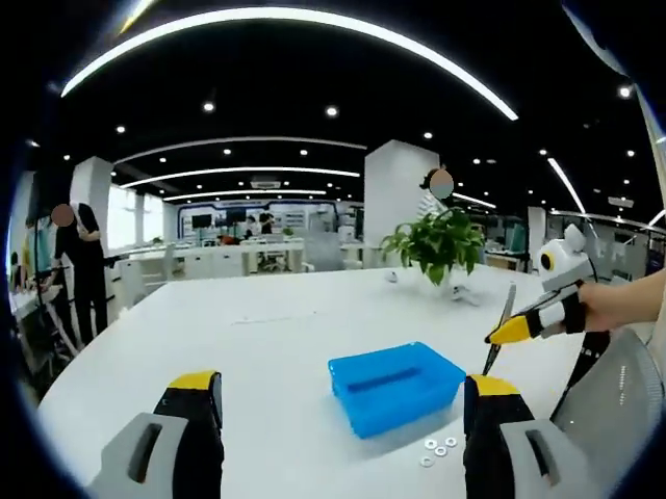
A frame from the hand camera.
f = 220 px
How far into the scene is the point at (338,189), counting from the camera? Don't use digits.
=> Two hundred three inches.
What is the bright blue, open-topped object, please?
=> A plastic bin
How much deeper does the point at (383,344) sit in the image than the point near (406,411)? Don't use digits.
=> Nine inches.
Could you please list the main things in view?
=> Table, bin, washers, plant, grippers, chairs, people, ceiling lights
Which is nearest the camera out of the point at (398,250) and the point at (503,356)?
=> The point at (503,356).
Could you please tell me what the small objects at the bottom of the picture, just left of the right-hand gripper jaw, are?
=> They look like a few small metal washers.
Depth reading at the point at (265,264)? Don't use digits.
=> One hundred eighty-three inches.
